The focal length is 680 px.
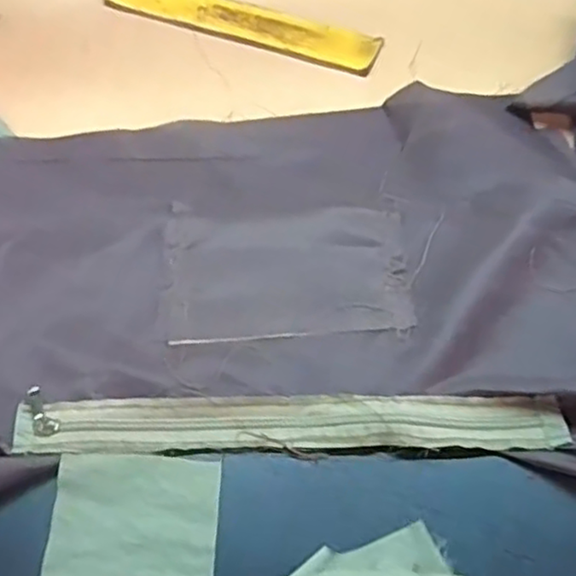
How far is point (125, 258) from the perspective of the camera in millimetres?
485

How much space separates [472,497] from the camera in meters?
0.391

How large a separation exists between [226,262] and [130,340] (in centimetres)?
8.6

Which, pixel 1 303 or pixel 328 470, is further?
pixel 1 303

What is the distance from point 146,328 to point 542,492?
268mm

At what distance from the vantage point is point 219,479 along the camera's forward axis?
1.314ft

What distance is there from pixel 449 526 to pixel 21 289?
0.319 meters

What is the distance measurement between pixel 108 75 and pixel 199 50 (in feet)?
0.282

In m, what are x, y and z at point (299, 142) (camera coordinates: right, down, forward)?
(0.010, -0.120, 0.563)

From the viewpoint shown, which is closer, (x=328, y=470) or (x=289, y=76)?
(x=328, y=470)

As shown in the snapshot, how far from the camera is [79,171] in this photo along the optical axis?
548 mm

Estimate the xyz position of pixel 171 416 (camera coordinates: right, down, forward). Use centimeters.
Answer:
(-7.3, 7.9, 41.9)

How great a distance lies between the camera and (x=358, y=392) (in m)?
0.427

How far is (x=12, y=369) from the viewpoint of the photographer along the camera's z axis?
0.437m

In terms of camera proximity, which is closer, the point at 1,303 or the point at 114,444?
the point at 114,444

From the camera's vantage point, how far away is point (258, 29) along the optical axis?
2.108 feet

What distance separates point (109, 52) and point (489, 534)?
525mm

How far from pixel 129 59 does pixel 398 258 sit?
33.4 cm

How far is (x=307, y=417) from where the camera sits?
41.7 cm

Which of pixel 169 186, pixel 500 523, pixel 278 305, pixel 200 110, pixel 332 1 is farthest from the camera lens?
pixel 332 1

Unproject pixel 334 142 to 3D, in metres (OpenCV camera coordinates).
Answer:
(0.038, -0.118, 0.558)

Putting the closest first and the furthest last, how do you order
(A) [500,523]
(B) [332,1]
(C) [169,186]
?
1. (A) [500,523]
2. (C) [169,186]
3. (B) [332,1]

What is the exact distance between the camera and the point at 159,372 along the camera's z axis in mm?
440
